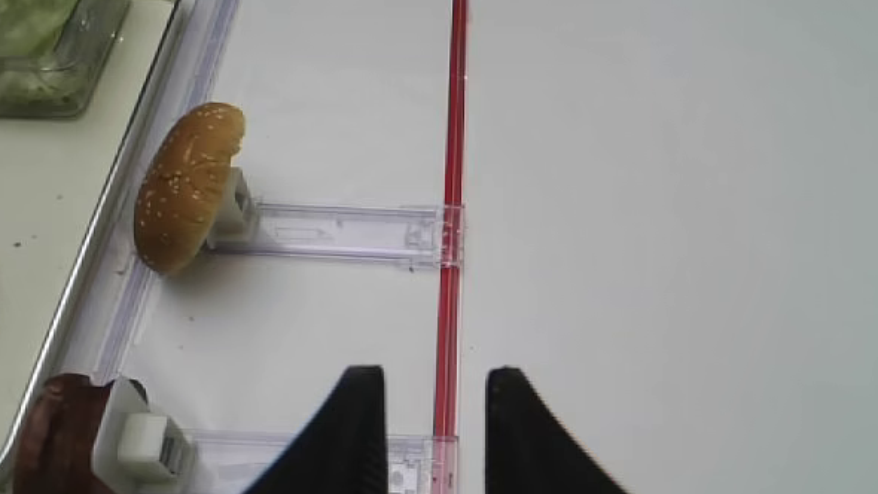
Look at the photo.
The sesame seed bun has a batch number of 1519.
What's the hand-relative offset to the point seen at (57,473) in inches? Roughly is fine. left by 6, down by 4 and forward by 5
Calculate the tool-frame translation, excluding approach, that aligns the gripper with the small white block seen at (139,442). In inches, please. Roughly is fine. left by 5 and down by 4
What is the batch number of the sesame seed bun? 1519
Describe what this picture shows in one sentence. A black gripper is above a white surface with a red strip and clear plastic rails, with a sesame seed bun and a dark brown item on the left next to white blocks, and a clear container of green leafy food in the top left corner.
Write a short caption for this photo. A sesame seed bun beside clear plastic rails on a white surface.
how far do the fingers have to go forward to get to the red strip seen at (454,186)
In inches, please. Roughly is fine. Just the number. 12
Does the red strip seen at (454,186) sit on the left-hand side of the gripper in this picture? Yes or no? No
